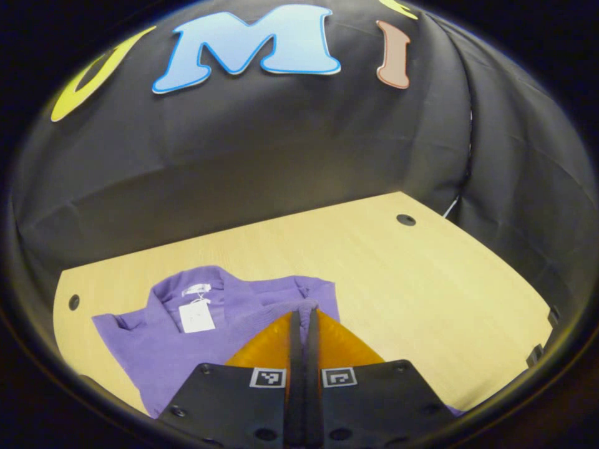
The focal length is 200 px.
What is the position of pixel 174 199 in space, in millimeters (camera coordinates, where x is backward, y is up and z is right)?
(-375, 65, -275)

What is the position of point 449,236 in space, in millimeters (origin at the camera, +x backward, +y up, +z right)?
(-415, -33, 392)

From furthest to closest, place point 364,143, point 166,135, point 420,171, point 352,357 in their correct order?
1. point 420,171
2. point 364,143
3. point 166,135
4. point 352,357

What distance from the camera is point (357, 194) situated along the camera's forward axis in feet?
1.856

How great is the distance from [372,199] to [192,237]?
520 millimetres

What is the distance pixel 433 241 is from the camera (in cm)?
40.3

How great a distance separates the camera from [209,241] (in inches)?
16.28

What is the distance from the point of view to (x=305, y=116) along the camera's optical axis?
378mm

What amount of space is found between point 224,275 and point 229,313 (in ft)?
0.235

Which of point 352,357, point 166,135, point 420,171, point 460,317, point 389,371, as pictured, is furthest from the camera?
point 420,171

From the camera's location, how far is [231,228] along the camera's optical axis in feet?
1.544

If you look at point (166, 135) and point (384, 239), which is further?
point (384, 239)

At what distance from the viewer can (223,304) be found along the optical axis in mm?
264

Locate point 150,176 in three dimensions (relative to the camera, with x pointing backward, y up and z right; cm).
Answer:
(-32.5, 11.7, -31.5)

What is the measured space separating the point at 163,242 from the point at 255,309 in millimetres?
337

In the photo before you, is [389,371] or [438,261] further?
[438,261]

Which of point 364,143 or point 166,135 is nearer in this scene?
point 166,135

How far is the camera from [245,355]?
0.078m

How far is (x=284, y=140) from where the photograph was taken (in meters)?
0.396

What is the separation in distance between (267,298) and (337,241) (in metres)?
0.205

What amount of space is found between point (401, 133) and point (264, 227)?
0.502m

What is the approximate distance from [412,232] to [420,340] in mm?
302

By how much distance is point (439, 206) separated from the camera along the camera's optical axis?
625 millimetres
